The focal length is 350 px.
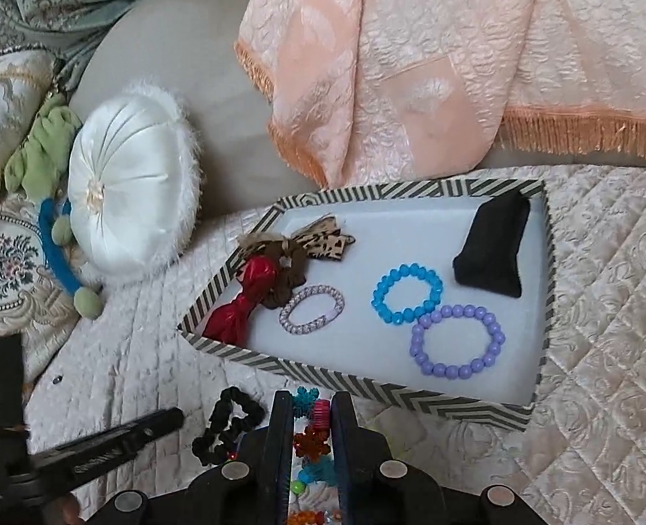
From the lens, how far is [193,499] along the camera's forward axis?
0.185ft

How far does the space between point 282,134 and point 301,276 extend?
21.5 centimetres

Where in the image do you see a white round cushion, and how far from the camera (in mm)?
(132, 190), 502 mm

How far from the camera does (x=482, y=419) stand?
17.3 cm

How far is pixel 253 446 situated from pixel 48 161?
3.085ft

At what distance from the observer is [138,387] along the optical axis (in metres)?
0.353

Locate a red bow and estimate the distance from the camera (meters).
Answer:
[239, 303], 0.327 meters

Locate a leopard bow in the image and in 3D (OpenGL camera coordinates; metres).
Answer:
(318, 244), at (-0.004, 0.020, -0.378)

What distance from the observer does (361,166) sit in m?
0.468

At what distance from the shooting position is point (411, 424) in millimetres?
203

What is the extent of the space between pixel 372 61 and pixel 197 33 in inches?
12.55

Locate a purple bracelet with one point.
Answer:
[457, 341]

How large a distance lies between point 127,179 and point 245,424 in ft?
1.494

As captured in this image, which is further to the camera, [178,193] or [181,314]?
[178,193]

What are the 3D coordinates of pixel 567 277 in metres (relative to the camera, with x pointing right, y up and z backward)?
(0.198, -0.004, -0.232)

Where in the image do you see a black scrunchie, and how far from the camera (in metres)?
(228,425), 0.252 metres

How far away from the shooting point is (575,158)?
0.325 metres

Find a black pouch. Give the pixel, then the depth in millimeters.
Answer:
[490, 252], 246 millimeters

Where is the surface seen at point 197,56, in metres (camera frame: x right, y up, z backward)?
(-0.204, 0.360, -0.493)

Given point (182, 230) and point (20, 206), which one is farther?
point (20, 206)

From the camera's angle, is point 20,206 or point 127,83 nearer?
point 127,83

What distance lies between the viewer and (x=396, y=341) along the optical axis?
25.7 cm

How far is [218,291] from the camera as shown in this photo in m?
0.379
